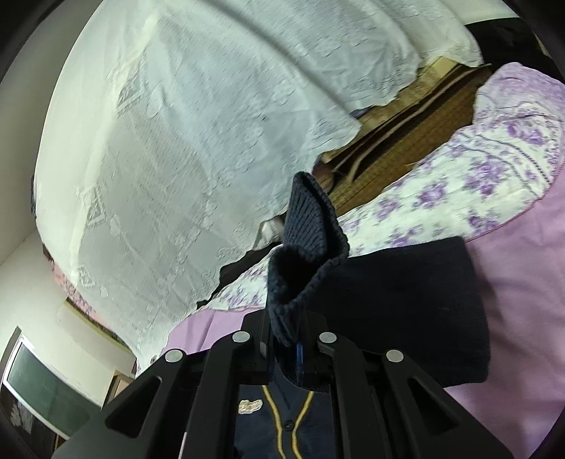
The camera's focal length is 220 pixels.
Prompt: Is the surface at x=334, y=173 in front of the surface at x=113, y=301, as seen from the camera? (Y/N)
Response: Y

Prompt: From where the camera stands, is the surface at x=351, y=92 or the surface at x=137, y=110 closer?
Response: the surface at x=351, y=92

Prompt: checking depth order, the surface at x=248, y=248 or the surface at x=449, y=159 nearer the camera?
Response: the surface at x=449, y=159

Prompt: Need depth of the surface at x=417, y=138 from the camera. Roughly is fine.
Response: 36 cm

